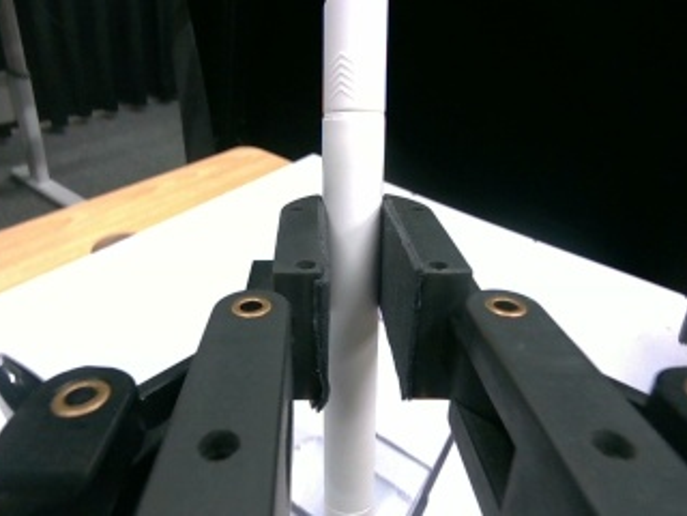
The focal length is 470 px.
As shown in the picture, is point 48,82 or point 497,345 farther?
point 48,82

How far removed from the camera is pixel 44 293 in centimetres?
28.5

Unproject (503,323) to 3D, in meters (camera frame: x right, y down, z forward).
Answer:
(0.024, 0.010, 0.072)

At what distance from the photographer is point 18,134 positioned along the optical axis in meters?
1.974

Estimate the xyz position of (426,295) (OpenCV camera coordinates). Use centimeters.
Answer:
(1.4, 0.6, 8.1)

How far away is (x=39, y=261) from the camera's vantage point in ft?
1.096

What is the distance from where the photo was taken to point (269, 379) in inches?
2.31

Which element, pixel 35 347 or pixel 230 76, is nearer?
pixel 35 347

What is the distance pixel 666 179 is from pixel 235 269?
501mm

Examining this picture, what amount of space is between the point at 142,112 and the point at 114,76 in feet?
0.787

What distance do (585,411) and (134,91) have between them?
2.679 m

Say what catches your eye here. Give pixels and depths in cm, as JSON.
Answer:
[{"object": "barrel", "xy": [353, 160], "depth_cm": 9.0}]

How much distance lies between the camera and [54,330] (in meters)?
0.263

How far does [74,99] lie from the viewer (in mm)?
2068

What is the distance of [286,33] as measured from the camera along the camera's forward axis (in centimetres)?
95.7

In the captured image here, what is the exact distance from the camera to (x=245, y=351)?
64mm

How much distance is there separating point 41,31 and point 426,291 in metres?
2.348

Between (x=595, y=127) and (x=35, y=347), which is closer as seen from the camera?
(x=35, y=347)
